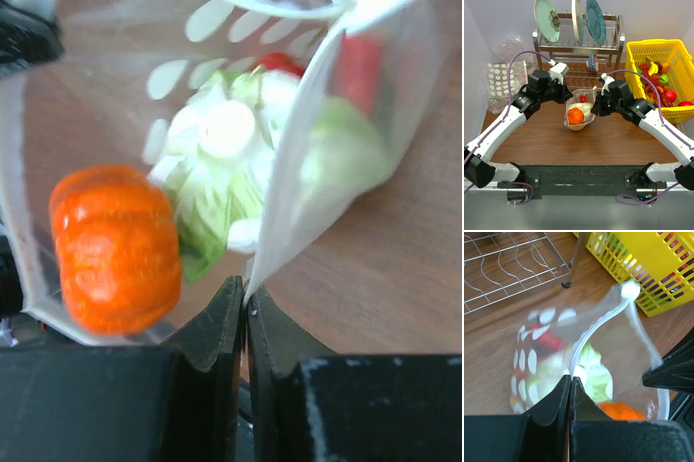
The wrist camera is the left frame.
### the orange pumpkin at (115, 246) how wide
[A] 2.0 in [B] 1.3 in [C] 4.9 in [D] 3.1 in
[A] 2.0 in

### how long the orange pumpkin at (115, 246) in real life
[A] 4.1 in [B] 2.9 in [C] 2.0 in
[B] 2.9 in

